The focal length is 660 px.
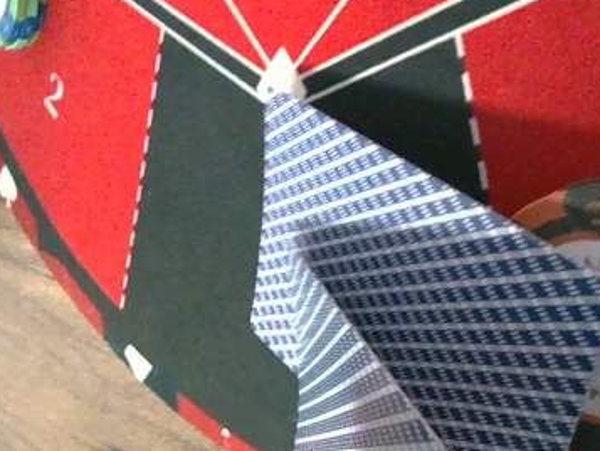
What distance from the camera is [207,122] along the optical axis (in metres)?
0.16

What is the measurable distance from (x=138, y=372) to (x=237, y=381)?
0.167 ft

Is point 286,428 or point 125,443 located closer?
point 286,428

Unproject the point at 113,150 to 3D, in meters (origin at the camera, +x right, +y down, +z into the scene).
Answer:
(-0.054, -0.022, 0.198)

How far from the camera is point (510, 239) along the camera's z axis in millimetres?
90

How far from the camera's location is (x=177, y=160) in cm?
17.6

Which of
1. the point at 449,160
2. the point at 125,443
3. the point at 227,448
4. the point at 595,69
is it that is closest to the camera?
the point at 595,69

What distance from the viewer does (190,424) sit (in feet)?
0.64

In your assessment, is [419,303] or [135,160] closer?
[419,303]

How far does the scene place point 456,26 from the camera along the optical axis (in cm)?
11.1

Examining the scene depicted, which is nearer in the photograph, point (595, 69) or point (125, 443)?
point (595, 69)

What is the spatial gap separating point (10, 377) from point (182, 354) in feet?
0.48

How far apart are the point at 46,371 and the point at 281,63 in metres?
0.19

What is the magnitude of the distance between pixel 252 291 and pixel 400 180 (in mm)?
67

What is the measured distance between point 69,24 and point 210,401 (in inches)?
4.65

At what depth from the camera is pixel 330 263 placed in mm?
127

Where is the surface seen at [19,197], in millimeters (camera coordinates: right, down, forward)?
(-103, -10, 252)

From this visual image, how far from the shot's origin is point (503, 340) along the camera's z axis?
0.09 metres

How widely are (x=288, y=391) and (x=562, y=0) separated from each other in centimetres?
10.5

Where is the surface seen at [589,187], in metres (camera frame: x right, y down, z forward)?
(0.039, -0.005, 0.086)

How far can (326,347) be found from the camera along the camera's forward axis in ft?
0.38

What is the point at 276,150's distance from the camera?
0.458 feet

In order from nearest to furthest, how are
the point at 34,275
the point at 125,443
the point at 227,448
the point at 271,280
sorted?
1. the point at 271,280
2. the point at 227,448
3. the point at 125,443
4. the point at 34,275
